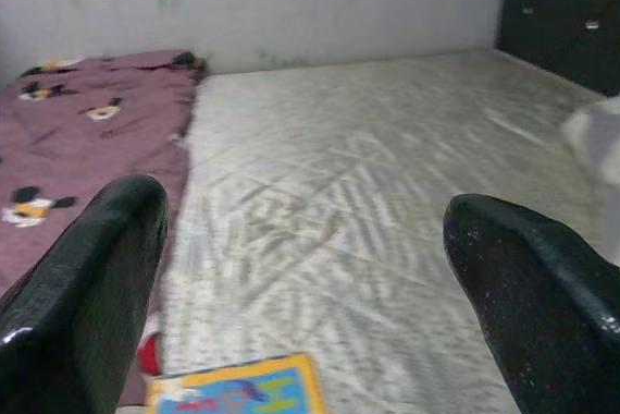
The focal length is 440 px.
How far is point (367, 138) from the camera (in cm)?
103.7
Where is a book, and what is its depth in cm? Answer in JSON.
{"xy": [270, 398], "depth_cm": 47.8}
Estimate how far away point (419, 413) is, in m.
0.46
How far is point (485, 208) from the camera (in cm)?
8.7
